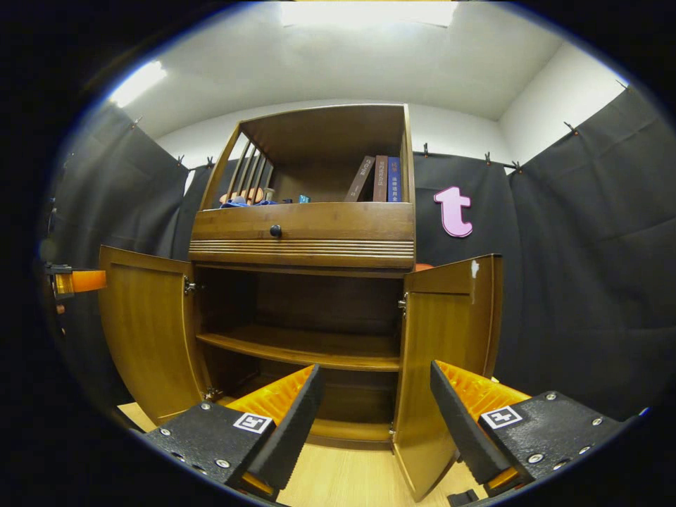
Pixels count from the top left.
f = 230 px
Next: the spot at pixel (455, 409) or the spot at pixel (345, 105), which is closer to the camera?
spot at pixel (455, 409)
Next: the spot at pixel (463, 142) or the spot at pixel (443, 172), which is closer to the camera?
spot at pixel (443, 172)
Next: the spot at pixel (231, 291) or the spot at pixel (418, 269), which is closer to the camera?
spot at pixel (231, 291)
I'm wondering how far the spot at pixel (443, 172) is from the spot at pixel (455, 409). Give it in centimeters. Number only.
126.3
